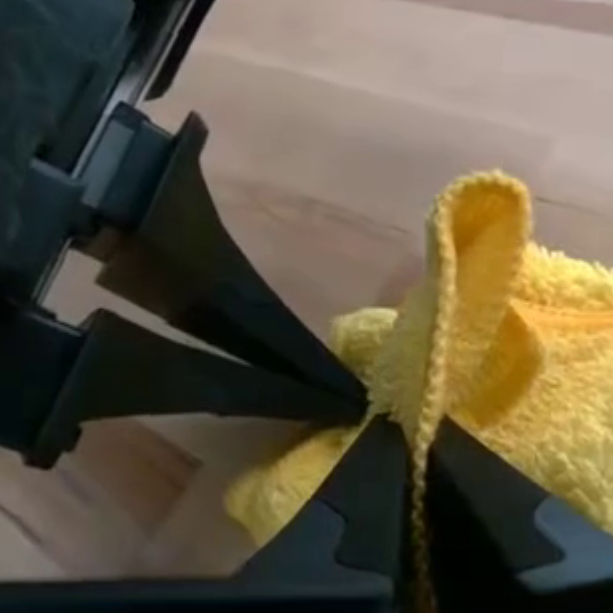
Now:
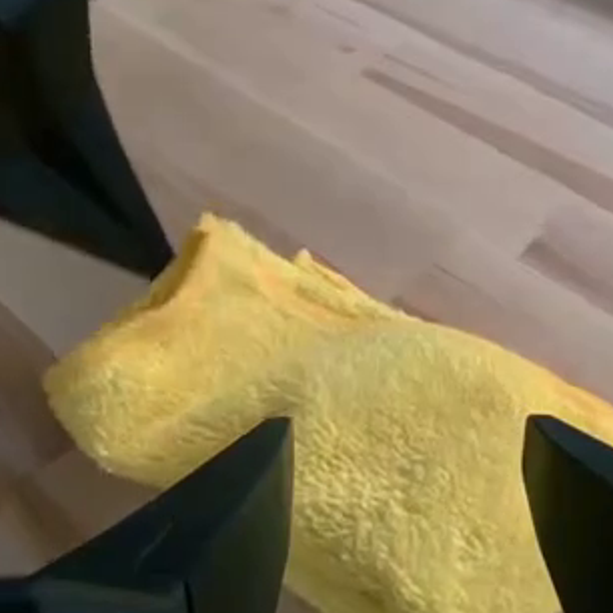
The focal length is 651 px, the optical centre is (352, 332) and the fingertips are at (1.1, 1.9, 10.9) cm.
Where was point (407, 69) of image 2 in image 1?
out of view
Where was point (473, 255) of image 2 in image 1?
[570, 169]
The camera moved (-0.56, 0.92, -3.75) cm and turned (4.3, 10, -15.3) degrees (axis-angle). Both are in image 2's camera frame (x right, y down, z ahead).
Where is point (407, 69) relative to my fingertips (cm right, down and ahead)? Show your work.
In image 1: out of view, so can't triangulate
Depth ≈ 30.4 cm
Right of the camera = (x - centre x) · depth / focal length = (407 - 352) · 30.4 / 651 = 2.6 cm
Down from the camera = (y - centre y) · depth / focal length = (69 - 332) · 30.4 / 651 = -12.3 cm
Offset = (right, down, depth) - fingertips = (2.6, -12.3, 30.4) - (1.1, 1.9, 10.9) = (1.5, -14.2, 19.5) cm
Between the fingers? no
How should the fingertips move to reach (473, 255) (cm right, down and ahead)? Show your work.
In image 1: (570, 169)
Lens distortion: small
Without the rotation = (570, 169) rotated by (-4.3, -10, 15.3) degrees = (475, 270)
Disparity in y = 270 - 255 = 15 px
Pixels from centre = 270 - 332 = -62 px
Depth = (focal length · move down - pixels from centre · move ahead) / disparity = (651 · 0.92 - (-62) · (-3.75)) / 15 = (598.92 - 232.5) / 15 = 366.42 / 15 = 24.4 cm
Right of the camera = (x - centre x) · depth / focal length = (473 - 352) · 24.4 / 651 = 4.5 cm
Down from the camera = (y - centre y) · depth / focal length = (255 - 332) · 24.4 / 651 = -2.9 cm
Offset = (right, down, depth) - fingertips = (4.5, -2.9, 24.4) - (1.1, 1.9, 10.9) = (3.4, -4.8, 13.5) cm
Between the fingers? no
